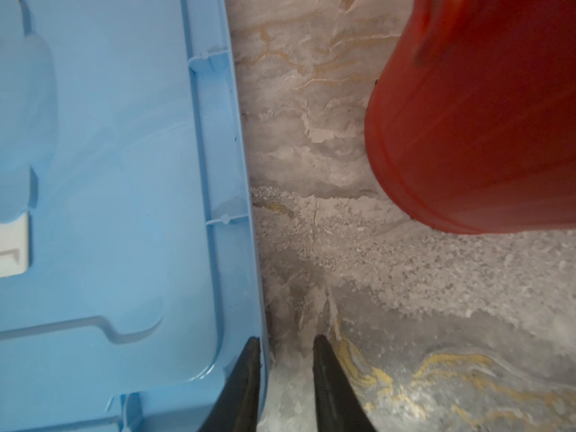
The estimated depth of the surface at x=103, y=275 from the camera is 11.4 centimeters.
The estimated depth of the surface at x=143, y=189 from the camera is 11.6 centimeters.
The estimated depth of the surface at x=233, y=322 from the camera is 11.2 centimeters.
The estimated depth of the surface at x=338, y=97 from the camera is 12.1 centimeters.
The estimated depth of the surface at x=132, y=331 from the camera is 11.2 centimeters.
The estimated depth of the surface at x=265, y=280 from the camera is 11.5 centimeters.
